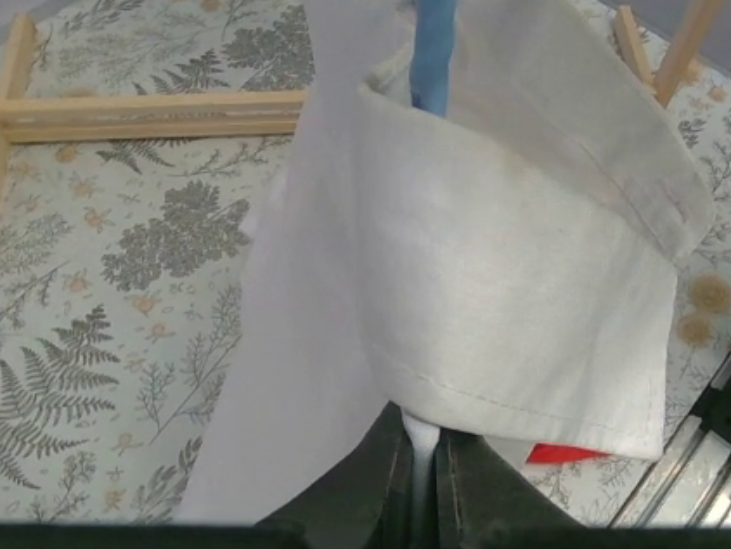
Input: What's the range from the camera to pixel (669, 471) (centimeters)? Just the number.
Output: 47.1
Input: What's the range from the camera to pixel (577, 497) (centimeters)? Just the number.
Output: 46.5
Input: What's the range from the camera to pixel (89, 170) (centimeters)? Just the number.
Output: 62.5
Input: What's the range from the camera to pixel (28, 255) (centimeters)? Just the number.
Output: 58.3
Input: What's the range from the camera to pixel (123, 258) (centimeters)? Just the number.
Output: 57.8
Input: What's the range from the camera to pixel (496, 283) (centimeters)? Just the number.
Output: 10.7
